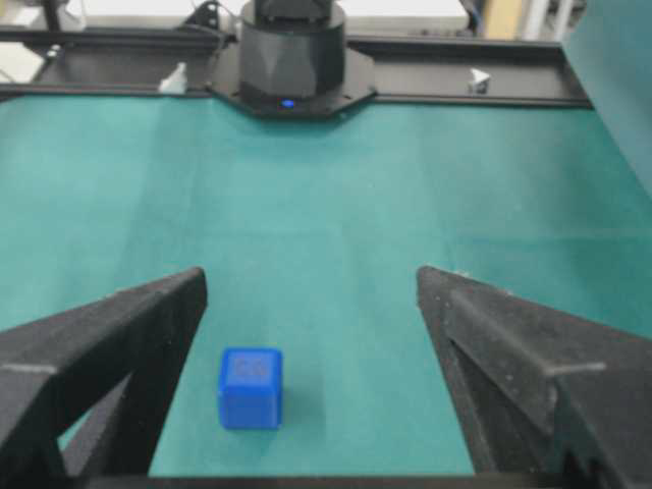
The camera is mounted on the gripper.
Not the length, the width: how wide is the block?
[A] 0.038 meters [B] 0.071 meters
A
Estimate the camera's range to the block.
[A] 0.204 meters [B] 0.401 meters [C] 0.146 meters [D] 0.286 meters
B
